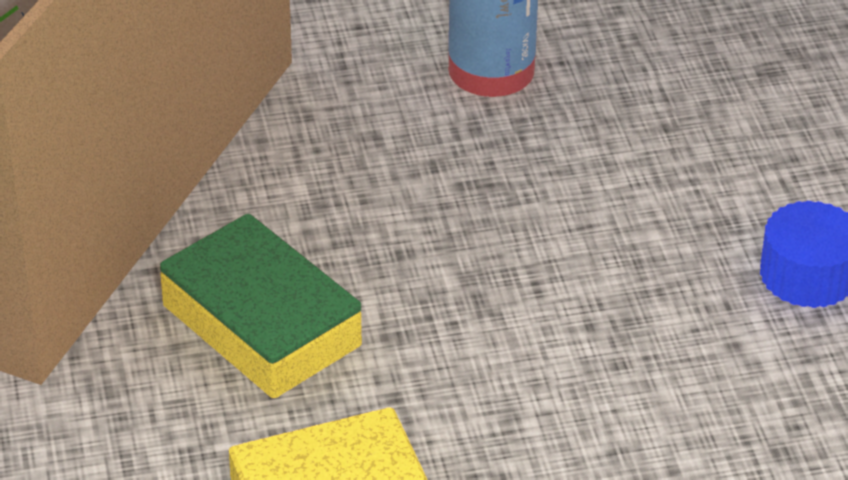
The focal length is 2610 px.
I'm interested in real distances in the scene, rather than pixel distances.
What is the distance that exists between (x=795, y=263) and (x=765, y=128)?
15.1 cm

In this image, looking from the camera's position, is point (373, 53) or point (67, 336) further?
point (373, 53)

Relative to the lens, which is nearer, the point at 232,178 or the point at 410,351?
the point at 410,351

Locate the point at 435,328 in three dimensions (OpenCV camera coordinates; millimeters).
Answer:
(6, 48, 1419)

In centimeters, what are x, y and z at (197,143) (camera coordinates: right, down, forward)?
(-12.9, -5.5, 148.7)

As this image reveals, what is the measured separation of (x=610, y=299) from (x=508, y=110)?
0.170m

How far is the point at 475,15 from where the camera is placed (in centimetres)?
152.6

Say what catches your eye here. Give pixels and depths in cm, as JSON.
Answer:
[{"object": "sponge", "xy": [261, 304], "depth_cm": 138.5}]

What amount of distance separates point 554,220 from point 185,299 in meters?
0.222

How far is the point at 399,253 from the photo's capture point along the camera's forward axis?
4.798ft

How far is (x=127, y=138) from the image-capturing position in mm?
1396

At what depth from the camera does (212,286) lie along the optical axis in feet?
4.575

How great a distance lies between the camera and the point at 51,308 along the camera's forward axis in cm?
136.9

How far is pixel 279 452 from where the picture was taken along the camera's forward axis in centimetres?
131.0

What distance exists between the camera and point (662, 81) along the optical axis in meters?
1.576

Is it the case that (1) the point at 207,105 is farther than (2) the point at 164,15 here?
Yes

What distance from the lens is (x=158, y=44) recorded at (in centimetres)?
139.8

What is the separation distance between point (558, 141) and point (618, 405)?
0.706ft
